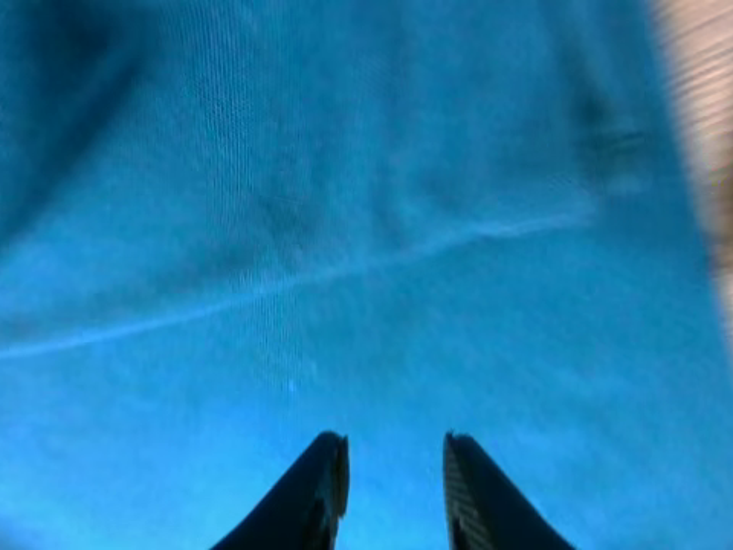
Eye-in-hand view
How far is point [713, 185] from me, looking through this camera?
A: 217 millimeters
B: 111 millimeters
B
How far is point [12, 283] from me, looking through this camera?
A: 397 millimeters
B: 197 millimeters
B
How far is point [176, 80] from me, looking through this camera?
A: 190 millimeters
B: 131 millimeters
B
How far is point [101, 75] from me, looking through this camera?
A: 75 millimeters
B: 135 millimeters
B
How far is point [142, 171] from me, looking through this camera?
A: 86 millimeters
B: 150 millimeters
B
